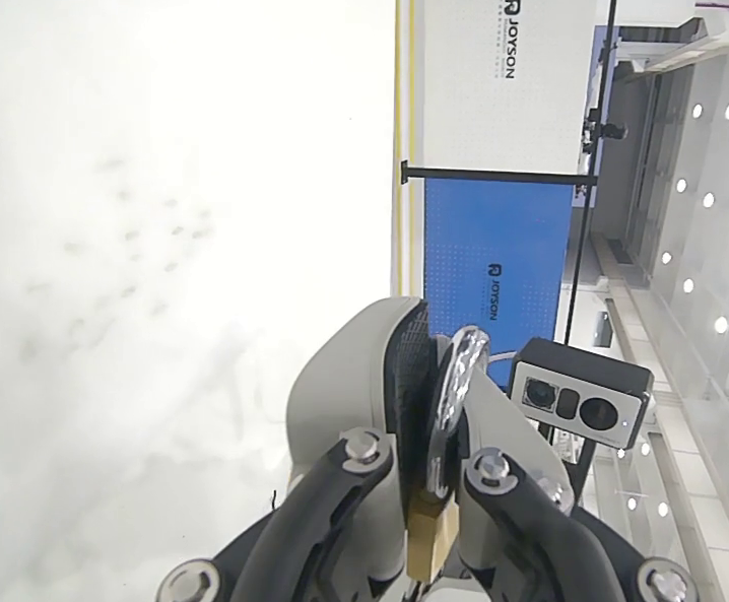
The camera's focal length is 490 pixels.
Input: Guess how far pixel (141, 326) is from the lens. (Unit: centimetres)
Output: 24.7
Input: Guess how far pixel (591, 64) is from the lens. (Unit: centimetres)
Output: 281.0
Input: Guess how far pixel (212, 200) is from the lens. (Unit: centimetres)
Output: 29.0
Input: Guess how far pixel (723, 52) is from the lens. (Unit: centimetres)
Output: 927.6
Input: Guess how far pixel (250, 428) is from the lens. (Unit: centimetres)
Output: 36.7
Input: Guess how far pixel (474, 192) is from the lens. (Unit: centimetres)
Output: 320.5
